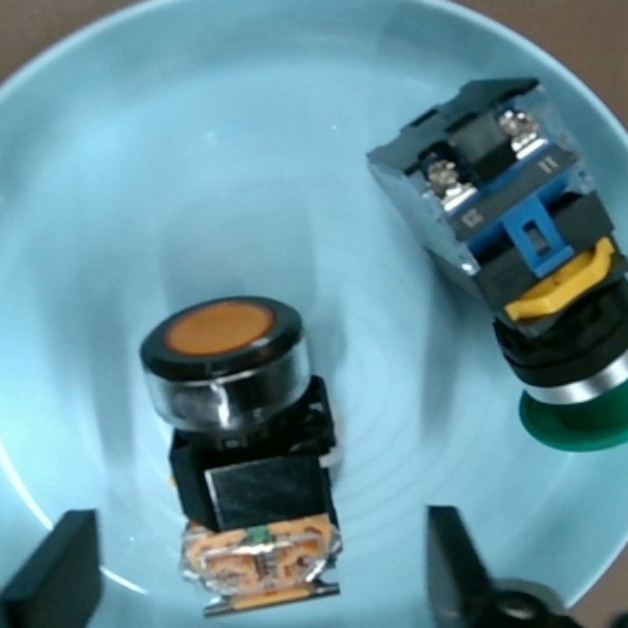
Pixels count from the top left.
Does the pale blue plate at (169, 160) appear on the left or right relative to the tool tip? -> From the hand's current position, the pale blue plate at (169, 160) is to the left.
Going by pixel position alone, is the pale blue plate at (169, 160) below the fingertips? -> No.
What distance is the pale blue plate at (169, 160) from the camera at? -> The pale blue plate at (169, 160) sits 5.8 inches from the camera.
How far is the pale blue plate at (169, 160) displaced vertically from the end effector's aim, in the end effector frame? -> Seen from the wrist camera, the pale blue plate at (169, 160) sits off the gripper axis vertically, at 3.5 inches up.
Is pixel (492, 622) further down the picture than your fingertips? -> Yes.
